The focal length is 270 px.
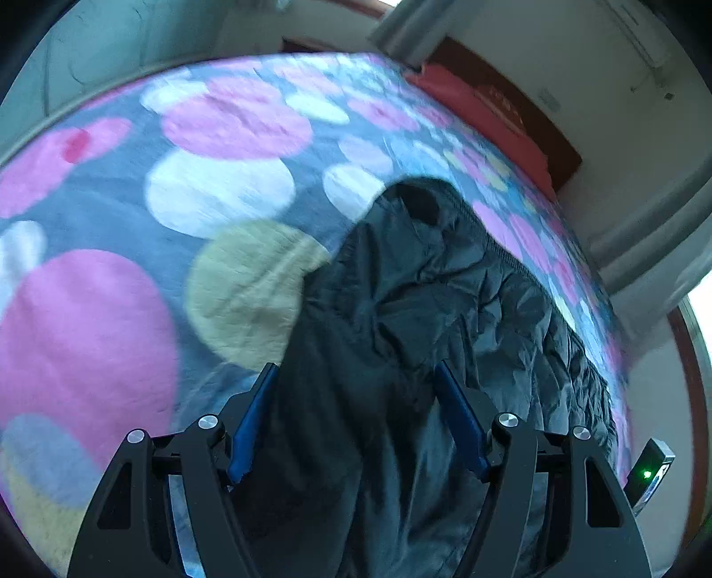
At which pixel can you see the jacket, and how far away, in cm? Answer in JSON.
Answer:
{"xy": [401, 289], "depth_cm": 14.3}

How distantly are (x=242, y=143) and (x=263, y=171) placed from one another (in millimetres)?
51

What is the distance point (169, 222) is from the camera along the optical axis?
0.14m

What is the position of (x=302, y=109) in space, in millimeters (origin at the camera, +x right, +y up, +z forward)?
(-83, 277, 325)

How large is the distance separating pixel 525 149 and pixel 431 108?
63.1 cm

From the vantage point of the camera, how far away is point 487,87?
0.96 meters

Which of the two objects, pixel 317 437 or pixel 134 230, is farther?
pixel 134 230

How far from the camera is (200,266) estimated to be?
13.9cm

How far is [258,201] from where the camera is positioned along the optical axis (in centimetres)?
18.5

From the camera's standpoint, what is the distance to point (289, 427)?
99 millimetres

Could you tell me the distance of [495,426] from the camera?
0.07 meters

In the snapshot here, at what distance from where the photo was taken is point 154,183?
0.14 metres

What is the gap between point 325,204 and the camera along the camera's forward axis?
22.1 centimetres

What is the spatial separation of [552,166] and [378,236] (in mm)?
1850

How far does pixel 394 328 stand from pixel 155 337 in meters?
0.12

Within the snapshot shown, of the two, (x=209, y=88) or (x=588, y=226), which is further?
(x=588, y=226)

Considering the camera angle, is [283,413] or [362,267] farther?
[362,267]

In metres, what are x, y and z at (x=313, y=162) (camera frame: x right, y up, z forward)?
(-0.046, 0.136, 0.249)

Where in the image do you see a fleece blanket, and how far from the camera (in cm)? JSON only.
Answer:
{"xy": [156, 200], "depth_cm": 14.1}
